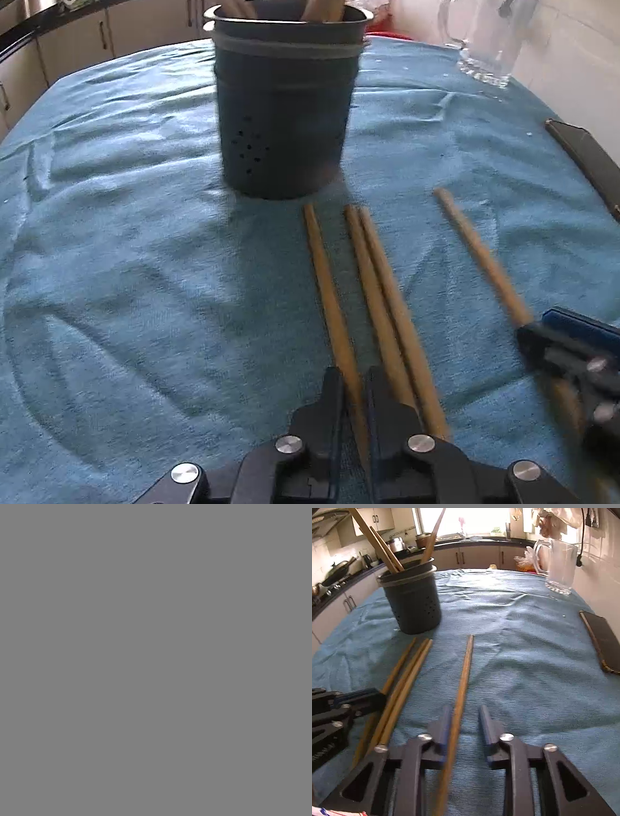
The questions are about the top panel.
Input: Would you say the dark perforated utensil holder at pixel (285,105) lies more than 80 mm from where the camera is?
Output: Yes.
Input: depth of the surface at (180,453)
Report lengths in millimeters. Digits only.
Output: 106
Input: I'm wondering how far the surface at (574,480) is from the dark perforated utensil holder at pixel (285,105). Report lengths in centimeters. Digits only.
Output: 22.0
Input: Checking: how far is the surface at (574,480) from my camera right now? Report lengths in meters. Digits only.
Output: 0.091
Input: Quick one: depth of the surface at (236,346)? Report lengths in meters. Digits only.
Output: 0.136
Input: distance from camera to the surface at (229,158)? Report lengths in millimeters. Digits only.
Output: 180
